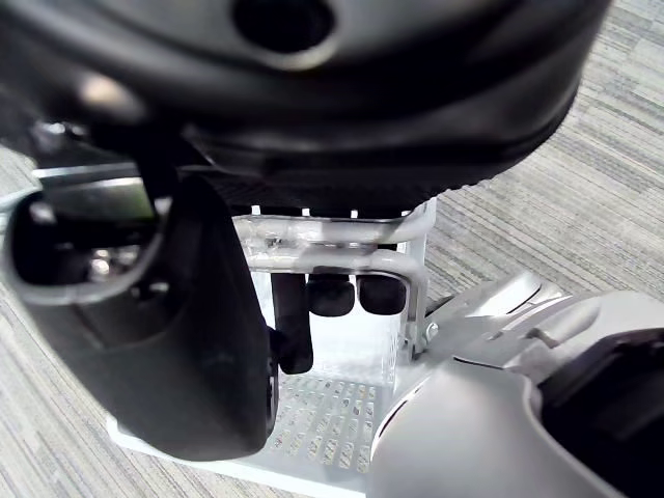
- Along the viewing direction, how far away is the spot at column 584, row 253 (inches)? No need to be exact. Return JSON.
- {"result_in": 22}
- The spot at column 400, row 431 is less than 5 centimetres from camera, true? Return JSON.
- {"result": false}
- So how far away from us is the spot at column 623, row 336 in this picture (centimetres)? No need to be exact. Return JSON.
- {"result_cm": 8}
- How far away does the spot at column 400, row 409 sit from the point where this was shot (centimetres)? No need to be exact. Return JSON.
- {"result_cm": 14}
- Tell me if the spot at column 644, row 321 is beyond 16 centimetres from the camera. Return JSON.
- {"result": false}
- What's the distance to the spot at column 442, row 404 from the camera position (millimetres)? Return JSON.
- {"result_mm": 131}
